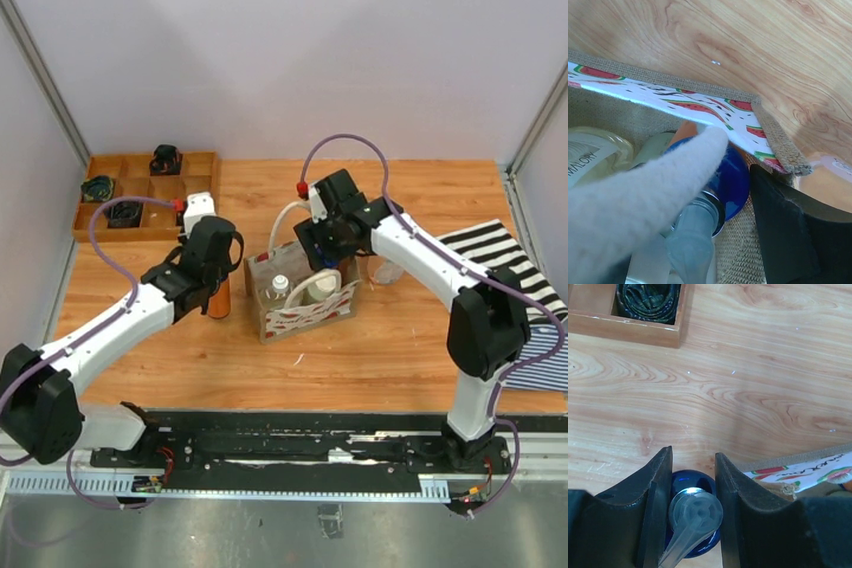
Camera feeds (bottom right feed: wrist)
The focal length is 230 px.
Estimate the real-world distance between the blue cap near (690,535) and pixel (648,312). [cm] 26.3 cm
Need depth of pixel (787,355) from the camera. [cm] 35.3 cm
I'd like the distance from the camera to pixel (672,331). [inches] 11.4 in
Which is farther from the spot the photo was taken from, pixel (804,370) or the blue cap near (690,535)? pixel (804,370)
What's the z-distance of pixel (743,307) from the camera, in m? 0.358 m
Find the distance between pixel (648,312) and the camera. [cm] 27.6 cm
